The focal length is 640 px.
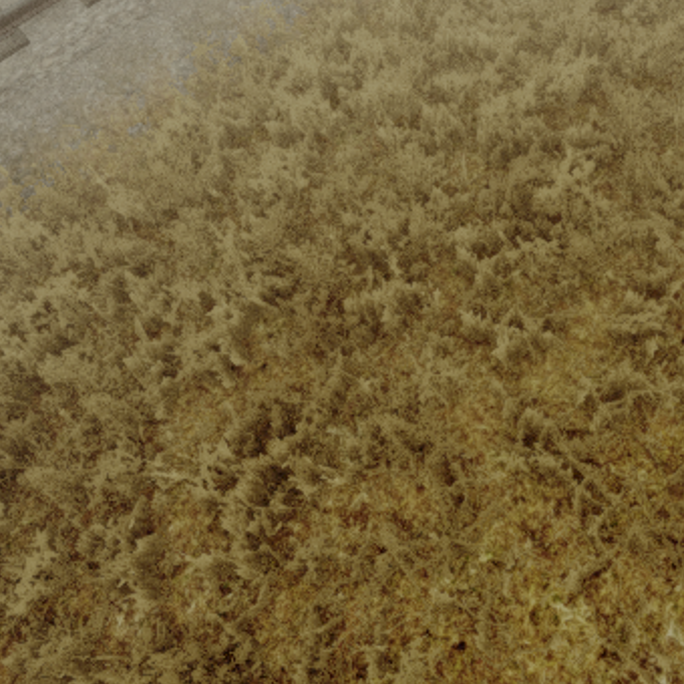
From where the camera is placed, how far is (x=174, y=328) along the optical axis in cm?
586

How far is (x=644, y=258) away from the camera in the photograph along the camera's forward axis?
15.9 feet

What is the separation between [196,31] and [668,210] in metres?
5.45

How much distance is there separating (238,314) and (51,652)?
2.44 m

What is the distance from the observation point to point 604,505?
13.5ft

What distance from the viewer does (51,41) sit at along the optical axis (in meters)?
7.42

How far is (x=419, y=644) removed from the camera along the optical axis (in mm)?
4092

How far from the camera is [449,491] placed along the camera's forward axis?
451cm

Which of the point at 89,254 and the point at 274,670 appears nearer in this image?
the point at 274,670

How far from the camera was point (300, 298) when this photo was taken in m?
5.05

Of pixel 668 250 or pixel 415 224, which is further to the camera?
pixel 415 224

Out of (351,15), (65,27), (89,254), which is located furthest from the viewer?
(65,27)

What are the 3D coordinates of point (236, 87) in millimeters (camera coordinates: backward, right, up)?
(-6993, -1162, 2845)

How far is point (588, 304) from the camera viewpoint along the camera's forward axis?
4.86m

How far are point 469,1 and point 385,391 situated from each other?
4658 mm

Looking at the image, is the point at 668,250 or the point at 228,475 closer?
the point at 668,250

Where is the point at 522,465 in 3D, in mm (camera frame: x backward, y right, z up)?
(-4292, 1195, -780)

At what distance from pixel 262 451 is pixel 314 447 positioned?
66 cm

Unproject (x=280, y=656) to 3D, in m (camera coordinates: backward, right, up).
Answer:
(-4.65, -0.34, -1.94)

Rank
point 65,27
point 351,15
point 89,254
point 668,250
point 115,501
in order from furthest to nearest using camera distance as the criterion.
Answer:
point 65,27, point 351,15, point 89,254, point 115,501, point 668,250

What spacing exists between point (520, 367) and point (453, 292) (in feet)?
2.79

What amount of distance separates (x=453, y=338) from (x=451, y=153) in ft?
5.96

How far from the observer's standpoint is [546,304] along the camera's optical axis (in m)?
4.78
